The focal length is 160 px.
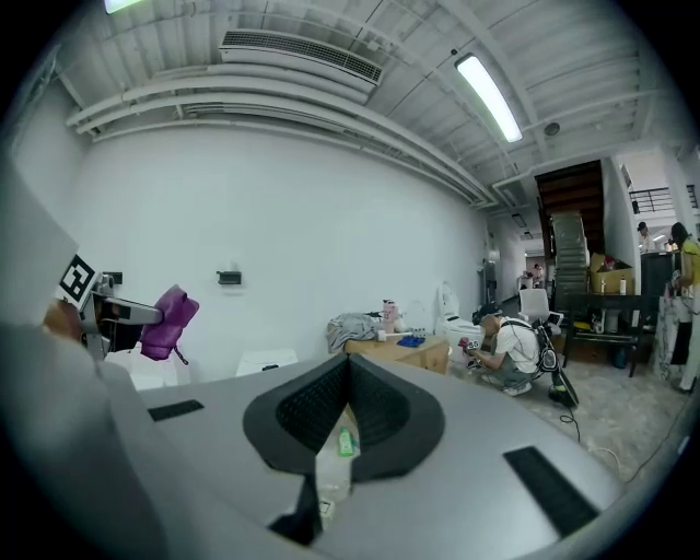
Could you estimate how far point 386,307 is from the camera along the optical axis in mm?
1189

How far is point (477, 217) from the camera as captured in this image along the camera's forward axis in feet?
9.07

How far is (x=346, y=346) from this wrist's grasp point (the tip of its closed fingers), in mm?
1033

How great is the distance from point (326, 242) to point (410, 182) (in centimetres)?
145.1

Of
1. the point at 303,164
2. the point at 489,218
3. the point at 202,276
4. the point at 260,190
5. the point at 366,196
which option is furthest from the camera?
the point at 489,218

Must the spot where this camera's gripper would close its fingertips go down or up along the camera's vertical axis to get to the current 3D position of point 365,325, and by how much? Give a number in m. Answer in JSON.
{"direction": "down", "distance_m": 0.277}

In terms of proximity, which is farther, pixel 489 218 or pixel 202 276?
pixel 489 218

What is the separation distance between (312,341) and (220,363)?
78.7cm

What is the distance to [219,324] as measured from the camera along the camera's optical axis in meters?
1.05

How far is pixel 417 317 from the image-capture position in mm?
1577

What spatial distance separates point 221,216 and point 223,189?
23.4cm

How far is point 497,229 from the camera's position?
323.5 cm

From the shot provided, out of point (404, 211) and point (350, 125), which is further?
point (404, 211)

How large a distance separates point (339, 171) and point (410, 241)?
1102 mm

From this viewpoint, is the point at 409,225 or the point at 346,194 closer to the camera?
the point at 346,194

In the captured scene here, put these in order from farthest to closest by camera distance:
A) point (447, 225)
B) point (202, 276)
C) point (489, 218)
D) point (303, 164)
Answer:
1. point (489, 218)
2. point (447, 225)
3. point (303, 164)
4. point (202, 276)

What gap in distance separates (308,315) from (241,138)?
175.2 centimetres

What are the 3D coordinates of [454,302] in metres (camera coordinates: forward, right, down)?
(2.028, 1.403, 0.338)

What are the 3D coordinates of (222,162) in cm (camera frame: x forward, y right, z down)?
(103.3, -110.4, -99.0)

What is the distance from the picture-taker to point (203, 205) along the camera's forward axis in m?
0.99

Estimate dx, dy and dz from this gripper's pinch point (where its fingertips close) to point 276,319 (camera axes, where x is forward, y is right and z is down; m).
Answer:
(1.129, -0.593, 0.286)

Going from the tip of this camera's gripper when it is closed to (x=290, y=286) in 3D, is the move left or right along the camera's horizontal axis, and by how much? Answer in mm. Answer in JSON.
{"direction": "left", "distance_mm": 485}

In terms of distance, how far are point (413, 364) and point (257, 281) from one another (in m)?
1.21

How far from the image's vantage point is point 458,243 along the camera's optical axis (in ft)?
7.70

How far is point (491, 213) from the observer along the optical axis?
300.1cm

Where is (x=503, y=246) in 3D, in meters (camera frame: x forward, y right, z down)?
(3.179, 3.740, -0.762)

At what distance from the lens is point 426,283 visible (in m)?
1.96
